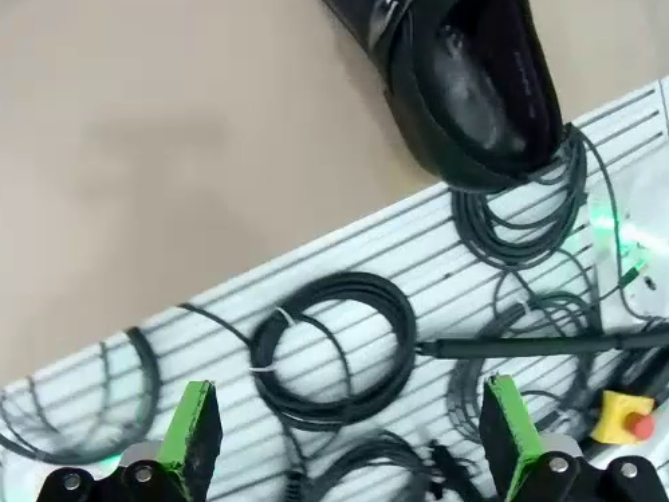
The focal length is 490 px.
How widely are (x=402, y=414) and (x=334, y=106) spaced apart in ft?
1.300

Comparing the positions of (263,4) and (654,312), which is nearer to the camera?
(263,4)

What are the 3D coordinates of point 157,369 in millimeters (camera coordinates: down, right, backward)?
(121, -181, -462)

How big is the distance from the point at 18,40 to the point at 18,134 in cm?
5.9

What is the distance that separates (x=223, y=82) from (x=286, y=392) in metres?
0.333

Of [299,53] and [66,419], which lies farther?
[66,419]

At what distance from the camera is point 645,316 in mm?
565

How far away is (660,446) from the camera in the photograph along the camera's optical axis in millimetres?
597

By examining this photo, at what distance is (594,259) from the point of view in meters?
0.559

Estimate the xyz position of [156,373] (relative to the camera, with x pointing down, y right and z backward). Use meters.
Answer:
(0.124, -0.181, -0.459)

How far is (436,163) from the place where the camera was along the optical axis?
0.260 meters

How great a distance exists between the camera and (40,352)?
0.944 feet

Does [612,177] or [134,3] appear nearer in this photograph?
[134,3]

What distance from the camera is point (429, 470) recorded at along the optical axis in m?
0.566

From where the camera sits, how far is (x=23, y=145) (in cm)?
24.9

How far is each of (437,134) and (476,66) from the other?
0.042 metres

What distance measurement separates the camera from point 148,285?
0.962 feet
